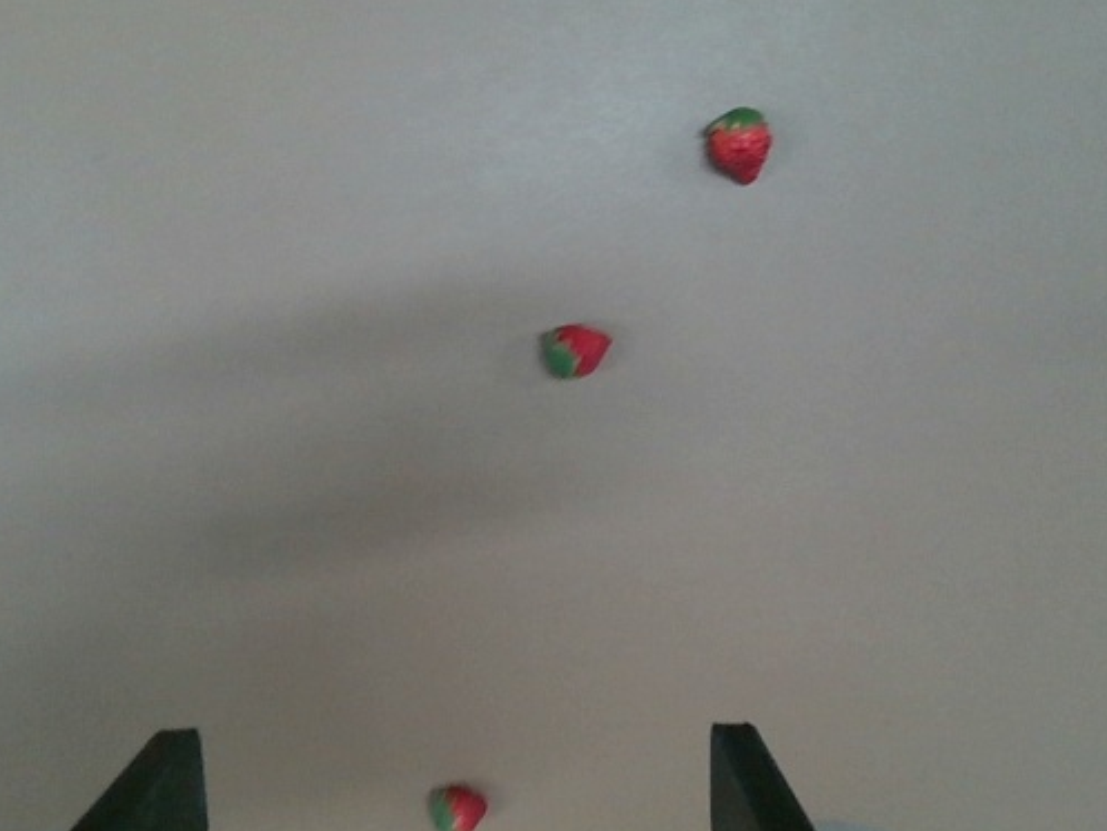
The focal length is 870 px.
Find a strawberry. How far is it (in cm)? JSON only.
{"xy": [740, 139], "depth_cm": 45.4}
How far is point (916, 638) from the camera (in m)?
0.550
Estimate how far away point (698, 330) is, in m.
0.496
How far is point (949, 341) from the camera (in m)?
0.501
